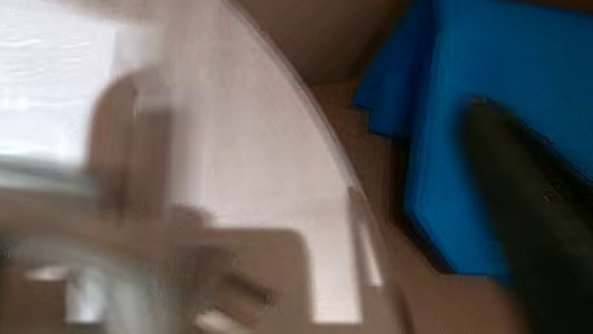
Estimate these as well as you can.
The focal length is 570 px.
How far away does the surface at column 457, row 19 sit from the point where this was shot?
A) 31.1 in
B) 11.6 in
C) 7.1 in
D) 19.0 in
D)
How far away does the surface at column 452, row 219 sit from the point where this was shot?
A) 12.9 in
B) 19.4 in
B)
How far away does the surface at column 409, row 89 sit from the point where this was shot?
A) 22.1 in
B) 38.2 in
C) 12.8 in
A)
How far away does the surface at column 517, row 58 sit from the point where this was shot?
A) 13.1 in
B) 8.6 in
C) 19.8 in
C)
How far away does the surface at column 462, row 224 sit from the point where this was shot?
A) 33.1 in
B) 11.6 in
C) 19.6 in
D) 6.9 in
C)
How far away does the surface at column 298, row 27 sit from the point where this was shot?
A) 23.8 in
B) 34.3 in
A)
